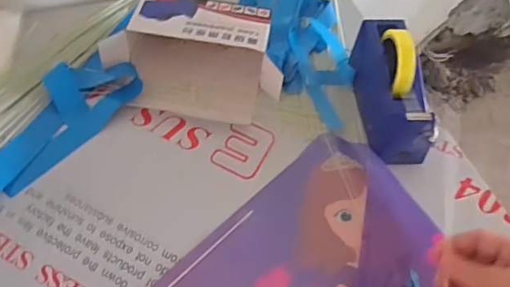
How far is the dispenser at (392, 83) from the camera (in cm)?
69.0
